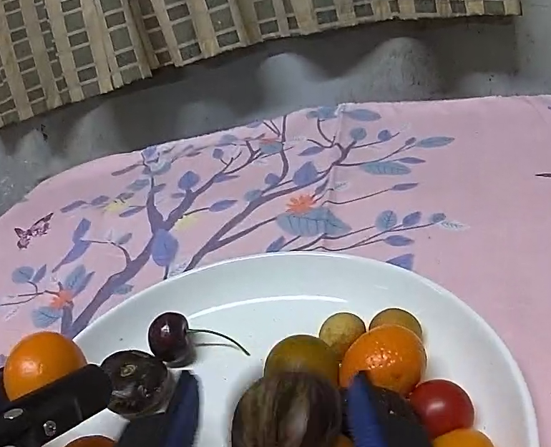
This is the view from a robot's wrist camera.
Input: Camera-to-red tomato seen at [442, 405] range?
a. 3.1 inches b. 4.5 inches c. 6.3 inches d. 8.9 inches
Output: c.
Input: closer one? the surface at [122, 53] / the surface at [469, 300]
a. the surface at [122, 53] b. the surface at [469, 300]
Output: b.
Input: Which is the closer of the two, the dark mangosteen seen at [286, 426] or the plate seen at [489, 350]?
a. the dark mangosteen b. the plate
Output: a.
Input: Which sits in front relative to the camera, the surface at [315, 172] or the surface at [464, 437]?
a. the surface at [315, 172] b. the surface at [464, 437]
Output: b.
Input: Check whether the surface at [459, 250] lies at a greater depth than the surface at [417, 119].
a. Yes b. No
Output: b.
Input: Checking: how far is the dark mangosteen seen at [286, 426] from the surface at [342, 220]?
a. 9.7 inches b. 4.7 inches
Output: a.
